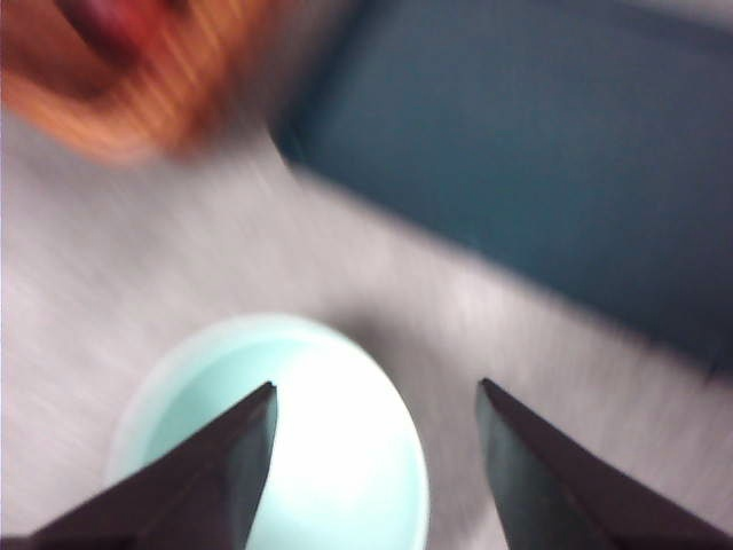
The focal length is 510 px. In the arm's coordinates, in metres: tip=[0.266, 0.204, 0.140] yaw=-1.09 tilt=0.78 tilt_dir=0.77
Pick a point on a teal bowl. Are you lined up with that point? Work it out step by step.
Teal bowl: pixel (347, 480)
Spot straight below the gripper: (447, 433)
Gap right in the image ≈ -0.046 m
Gap up in the image ≈ -0.020 m
Image right, in the arm's axes = (cos(yaw), sin(yaw)) = (cos(-1.09), sin(-1.09)) = (0.462, -0.887)
Image up, in the arm's axes = (-sin(yaw), cos(yaw)) = (0.887, 0.462)
Move = gap right × image right + gap up × image up = -0.046 × (0.462, -0.887) + (-0.020) × (0.887, 0.462) = (-0.039, 0.032) m
Target = tip + move = (0.266, 0.204) + (-0.039, 0.032) = (0.227, 0.236) m
Length of the move = √((-0.039)² + 0.032²) = 0.050 m
Lined up (within 0.02 m)? 0.050 ≥ 0.02, so no
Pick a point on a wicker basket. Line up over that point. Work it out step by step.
Wicker basket: pixel (118, 115)
Spot straight below the gripper: (447, 433)
Gap right in the image ≈ -0.132 m
Gap up in the image ≈ 0.132 m
Image right, in the arm's axes = (cos(yaw), sin(yaw)) = (cos(-1.09), sin(-1.09)) = (0.462, -0.887)
Image up, in the arm's axes = (-sin(yaw), cos(yaw)) = (0.887, 0.462)
Move = gap right × image right + gap up × image up = -0.132 × (0.462, -0.887) + 0.132 × (0.887, 0.462) = (0.056, 0.178) m
Target = tip + move = (0.266, 0.204) + (0.056, 0.178) = (0.322, 0.382) m
Length of the move = √(0.056² + 0.178²) = 0.187 m
Lined up to begin with (within 0.02 m)? 0.187 ≥ 0.02, so no
